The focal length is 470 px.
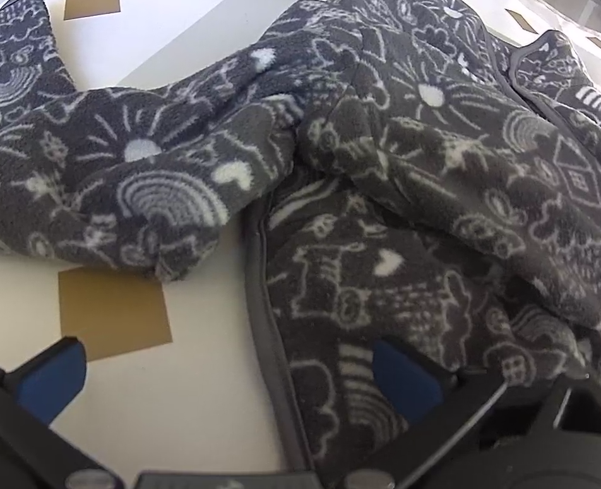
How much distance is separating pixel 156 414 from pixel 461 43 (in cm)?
29.3

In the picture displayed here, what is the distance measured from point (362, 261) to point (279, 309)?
0.037 m

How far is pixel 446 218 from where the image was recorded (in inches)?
7.46

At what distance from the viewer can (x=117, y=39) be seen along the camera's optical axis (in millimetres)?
277

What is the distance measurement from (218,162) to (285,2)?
23.2 centimetres

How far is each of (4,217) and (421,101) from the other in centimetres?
19.5

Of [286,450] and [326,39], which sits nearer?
[286,450]

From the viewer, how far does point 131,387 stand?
0.521 ft

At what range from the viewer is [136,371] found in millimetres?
163

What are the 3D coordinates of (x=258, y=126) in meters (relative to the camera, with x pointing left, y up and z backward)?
(0.017, 0.048, -0.188)

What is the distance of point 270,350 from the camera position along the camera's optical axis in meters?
0.175

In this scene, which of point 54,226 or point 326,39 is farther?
point 326,39

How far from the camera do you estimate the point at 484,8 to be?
496 mm

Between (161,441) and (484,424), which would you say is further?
(161,441)

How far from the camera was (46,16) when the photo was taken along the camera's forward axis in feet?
0.799

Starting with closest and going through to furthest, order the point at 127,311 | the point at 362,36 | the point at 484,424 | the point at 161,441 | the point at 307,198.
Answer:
1. the point at 484,424
2. the point at 161,441
3. the point at 127,311
4. the point at 307,198
5. the point at 362,36

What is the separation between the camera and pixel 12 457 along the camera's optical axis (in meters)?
0.060

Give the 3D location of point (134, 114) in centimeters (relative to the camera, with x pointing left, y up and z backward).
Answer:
(7.1, 5.7, -19.0)

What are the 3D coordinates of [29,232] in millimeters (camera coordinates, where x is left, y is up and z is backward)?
(106, 4, -164)

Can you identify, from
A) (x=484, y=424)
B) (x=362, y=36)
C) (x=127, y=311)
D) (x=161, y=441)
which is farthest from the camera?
(x=362, y=36)

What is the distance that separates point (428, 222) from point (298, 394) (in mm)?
89

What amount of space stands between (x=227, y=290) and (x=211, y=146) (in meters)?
0.059

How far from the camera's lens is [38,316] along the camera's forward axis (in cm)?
16.2
